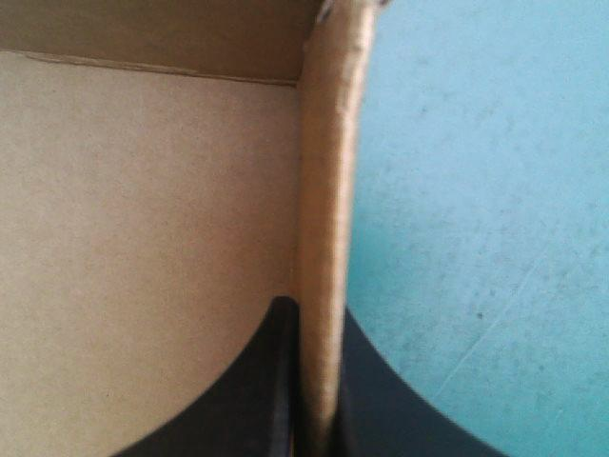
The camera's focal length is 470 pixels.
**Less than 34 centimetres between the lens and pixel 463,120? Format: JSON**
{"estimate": true}

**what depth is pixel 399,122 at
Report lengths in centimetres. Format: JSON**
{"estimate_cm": 16.8}

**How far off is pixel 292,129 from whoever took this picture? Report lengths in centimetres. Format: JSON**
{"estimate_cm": 16.0}

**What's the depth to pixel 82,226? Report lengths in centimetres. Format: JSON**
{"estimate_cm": 16.6}

